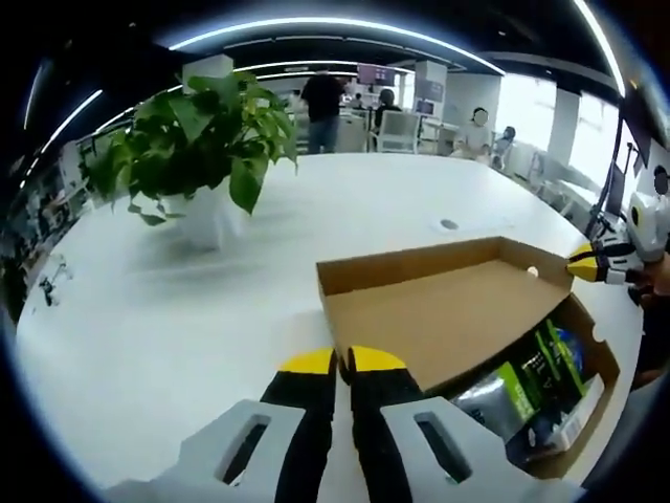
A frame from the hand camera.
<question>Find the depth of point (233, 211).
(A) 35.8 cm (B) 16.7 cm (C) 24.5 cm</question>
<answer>(A) 35.8 cm</answer>
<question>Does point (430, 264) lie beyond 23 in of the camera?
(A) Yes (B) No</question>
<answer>(B) No</answer>
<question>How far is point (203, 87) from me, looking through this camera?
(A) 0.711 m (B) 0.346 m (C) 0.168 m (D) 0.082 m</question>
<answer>(C) 0.168 m</answer>
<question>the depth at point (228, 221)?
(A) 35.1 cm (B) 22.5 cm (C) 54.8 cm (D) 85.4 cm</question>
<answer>(A) 35.1 cm</answer>
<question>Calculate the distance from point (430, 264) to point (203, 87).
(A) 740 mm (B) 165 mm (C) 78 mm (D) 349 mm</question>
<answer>(D) 349 mm</answer>
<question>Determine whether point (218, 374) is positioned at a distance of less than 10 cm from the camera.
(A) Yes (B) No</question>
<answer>(B) No</answer>
